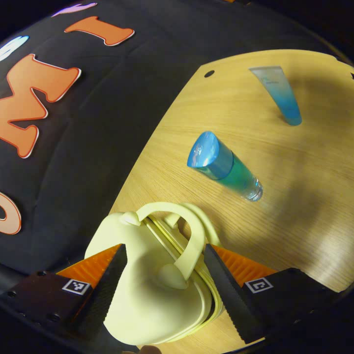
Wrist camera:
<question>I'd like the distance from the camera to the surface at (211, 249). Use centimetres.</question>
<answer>about 13.0 centimetres</answer>
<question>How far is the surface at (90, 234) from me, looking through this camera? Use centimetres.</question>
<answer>about 61.6 centimetres</answer>
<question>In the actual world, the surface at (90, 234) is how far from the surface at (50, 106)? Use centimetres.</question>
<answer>about 64.8 centimetres</answer>
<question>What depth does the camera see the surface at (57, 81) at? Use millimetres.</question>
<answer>about 320 millimetres</answer>
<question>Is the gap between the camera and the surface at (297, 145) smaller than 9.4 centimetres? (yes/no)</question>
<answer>no</answer>
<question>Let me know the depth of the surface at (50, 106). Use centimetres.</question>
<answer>about 36.2 centimetres</answer>
